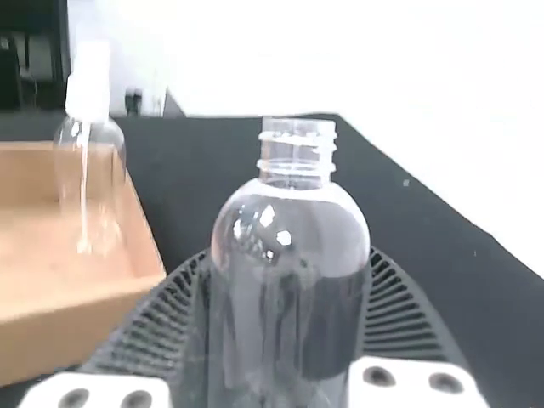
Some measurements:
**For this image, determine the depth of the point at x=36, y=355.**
roughly 20.4 centimeters

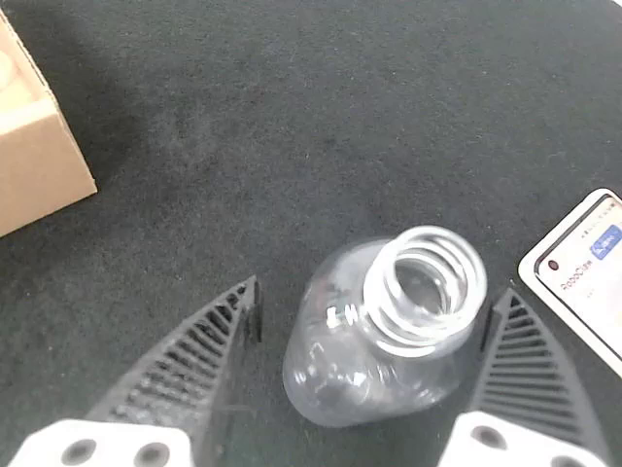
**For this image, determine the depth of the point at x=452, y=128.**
roughly 24.0 centimeters

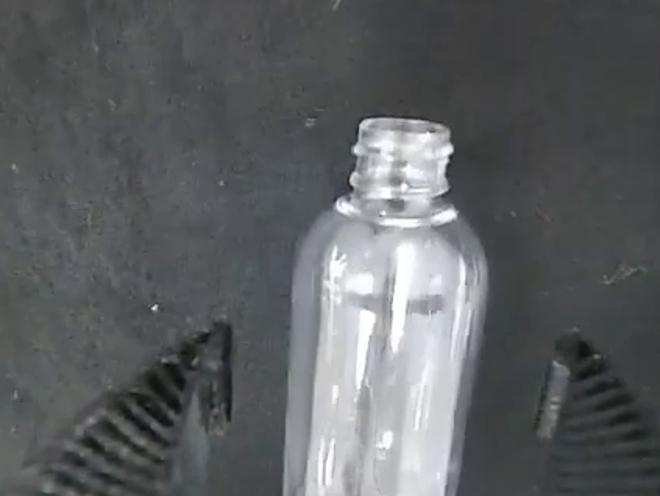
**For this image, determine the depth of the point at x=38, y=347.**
roughly 18.3 centimeters

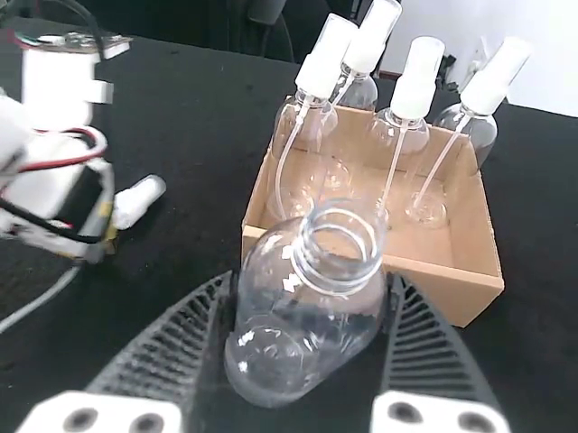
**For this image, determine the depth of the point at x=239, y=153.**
roughly 34.2 centimeters

